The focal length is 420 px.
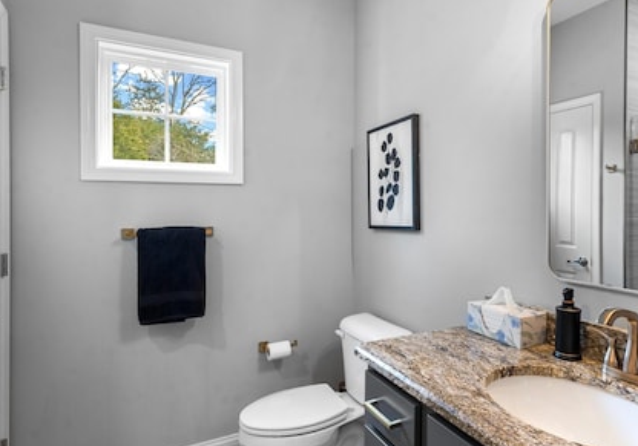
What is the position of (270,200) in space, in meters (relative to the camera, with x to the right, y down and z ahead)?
(-0.25, -0.13, 2.30)

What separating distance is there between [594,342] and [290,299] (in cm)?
157

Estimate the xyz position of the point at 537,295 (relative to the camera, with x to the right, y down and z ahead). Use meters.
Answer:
(0.71, 0.23, 1.29)

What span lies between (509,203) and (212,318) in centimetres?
155

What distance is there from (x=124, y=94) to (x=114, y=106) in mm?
81

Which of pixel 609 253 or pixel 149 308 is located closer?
pixel 609 253

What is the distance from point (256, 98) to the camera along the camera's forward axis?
7.38ft

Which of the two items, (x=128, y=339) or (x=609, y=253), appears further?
(x=128, y=339)

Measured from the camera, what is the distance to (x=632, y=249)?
1.00 metres

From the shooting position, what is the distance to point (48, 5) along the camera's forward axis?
6.16 ft

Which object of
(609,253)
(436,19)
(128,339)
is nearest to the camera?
(609,253)

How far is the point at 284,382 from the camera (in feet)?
7.74

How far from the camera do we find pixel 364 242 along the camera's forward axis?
7.75 ft

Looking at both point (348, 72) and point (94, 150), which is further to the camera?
point (348, 72)

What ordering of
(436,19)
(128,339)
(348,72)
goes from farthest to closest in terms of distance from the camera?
1. (348,72)
2. (128,339)
3. (436,19)

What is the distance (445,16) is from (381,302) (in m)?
1.41

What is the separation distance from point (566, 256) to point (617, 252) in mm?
152

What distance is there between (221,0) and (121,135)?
0.86m

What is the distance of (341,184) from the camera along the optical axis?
2449mm

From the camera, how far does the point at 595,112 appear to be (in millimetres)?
1089

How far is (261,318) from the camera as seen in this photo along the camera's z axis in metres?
2.30

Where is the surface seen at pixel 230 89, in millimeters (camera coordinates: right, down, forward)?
(-449, -701, 2198)

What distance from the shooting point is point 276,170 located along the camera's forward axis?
231 centimetres
